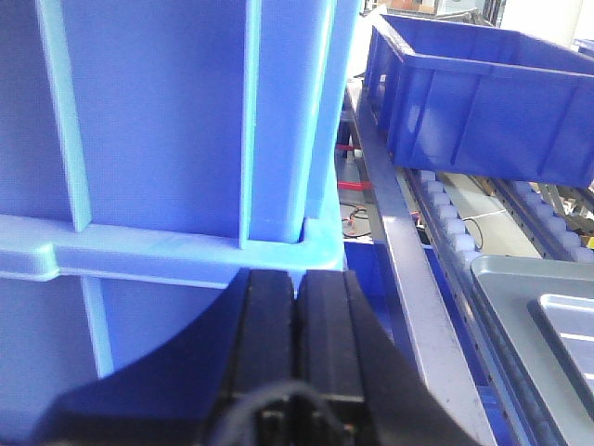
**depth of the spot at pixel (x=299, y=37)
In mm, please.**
179 millimeters

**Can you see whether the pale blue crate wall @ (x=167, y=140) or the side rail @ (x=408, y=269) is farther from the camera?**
The side rail

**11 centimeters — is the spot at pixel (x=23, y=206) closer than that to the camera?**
No

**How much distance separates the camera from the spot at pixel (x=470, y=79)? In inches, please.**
24.7 inches

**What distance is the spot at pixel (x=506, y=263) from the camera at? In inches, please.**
17.9 inches

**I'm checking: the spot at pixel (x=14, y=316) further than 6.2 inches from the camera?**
Yes

